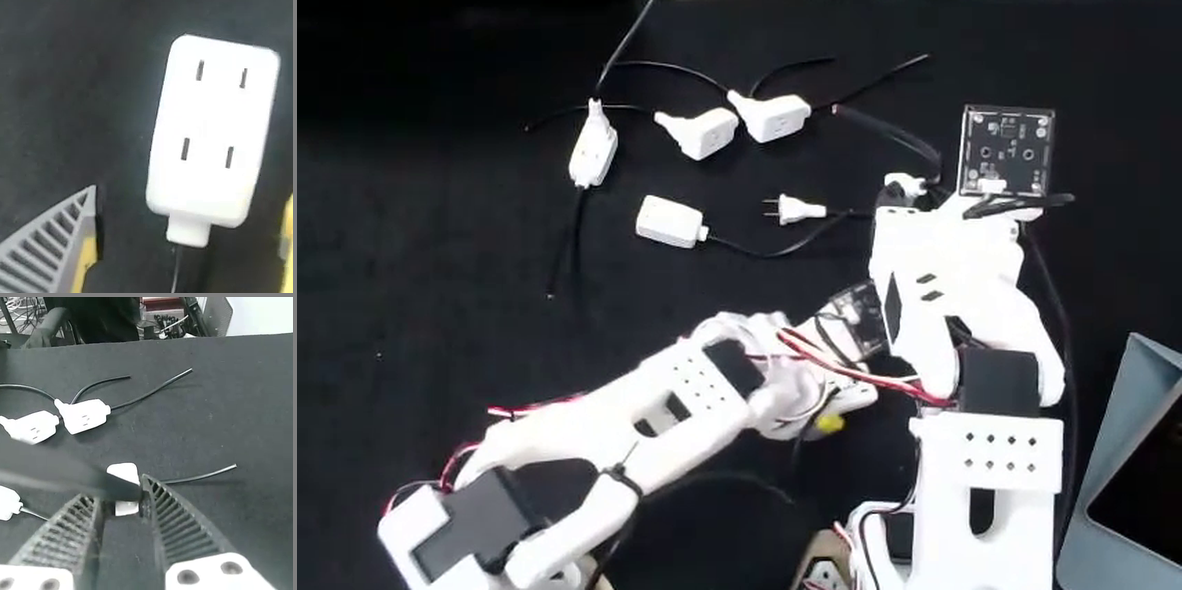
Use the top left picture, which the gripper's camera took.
How long is the single socket at <213, 128>, measured along its longest visible side? I need it in millimetres. 54
Estimate the single socket at <213, 128>'s real width, not how big it looks in the image. I need it in millimetres. 28
distance camera the single socket at <213, 128>
I need it in millimetres. 119
